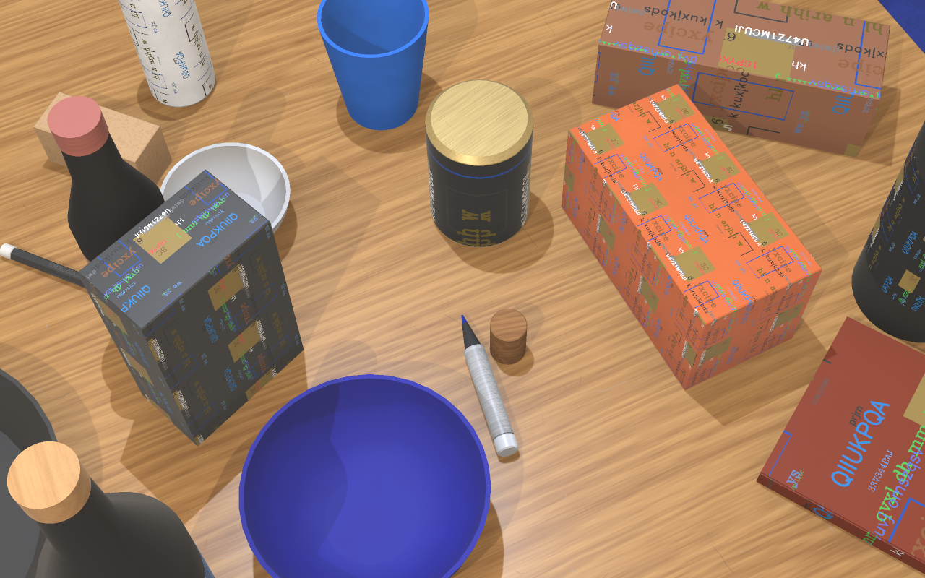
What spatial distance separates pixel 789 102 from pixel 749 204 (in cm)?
14.3

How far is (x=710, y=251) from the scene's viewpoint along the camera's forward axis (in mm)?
813

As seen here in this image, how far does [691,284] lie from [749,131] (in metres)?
0.224

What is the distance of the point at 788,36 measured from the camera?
93.8 cm

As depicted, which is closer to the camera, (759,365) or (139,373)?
(139,373)

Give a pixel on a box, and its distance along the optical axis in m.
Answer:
(197, 305), 0.741 m

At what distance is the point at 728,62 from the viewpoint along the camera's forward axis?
92.6 centimetres

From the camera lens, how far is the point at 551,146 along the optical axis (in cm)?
97.7

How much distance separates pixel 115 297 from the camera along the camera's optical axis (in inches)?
28.40

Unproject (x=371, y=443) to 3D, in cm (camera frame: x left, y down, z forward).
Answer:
(6.1, 10.3, 83.7)

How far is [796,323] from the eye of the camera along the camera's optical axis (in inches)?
34.07

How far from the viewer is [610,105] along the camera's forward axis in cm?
99.4

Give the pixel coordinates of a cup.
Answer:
(376, 77)

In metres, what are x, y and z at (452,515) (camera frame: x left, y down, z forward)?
(0.007, 0.146, 0.807)

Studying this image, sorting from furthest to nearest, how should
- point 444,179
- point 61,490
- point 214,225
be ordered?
point 444,179 → point 214,225 → point 61,490

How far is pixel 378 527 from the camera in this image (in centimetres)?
81.6

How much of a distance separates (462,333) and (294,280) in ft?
0.429

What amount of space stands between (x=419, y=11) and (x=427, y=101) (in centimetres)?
8.8

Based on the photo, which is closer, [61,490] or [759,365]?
[61,490]
